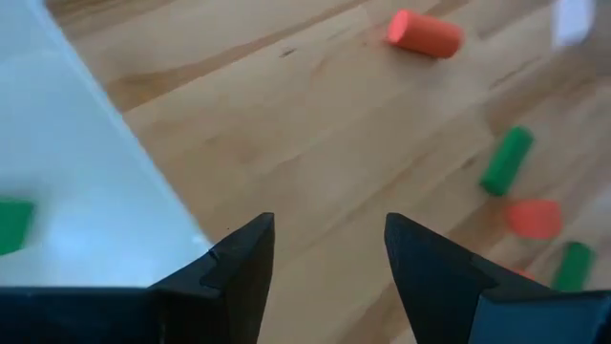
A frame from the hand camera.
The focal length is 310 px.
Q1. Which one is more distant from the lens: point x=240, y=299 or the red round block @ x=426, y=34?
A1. The red round block @ x=426, y=34, I'd say.

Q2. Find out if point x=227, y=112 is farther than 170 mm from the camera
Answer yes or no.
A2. yes

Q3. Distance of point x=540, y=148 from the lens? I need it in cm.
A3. 34.0 cm.

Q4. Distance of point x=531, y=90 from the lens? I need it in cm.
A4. Looks like 34.3 cm.

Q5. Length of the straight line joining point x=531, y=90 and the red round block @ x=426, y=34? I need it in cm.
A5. Roughly 16.3 cm.

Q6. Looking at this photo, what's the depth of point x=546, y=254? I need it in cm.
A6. Roughly 32.8 cm from the viewpoint.

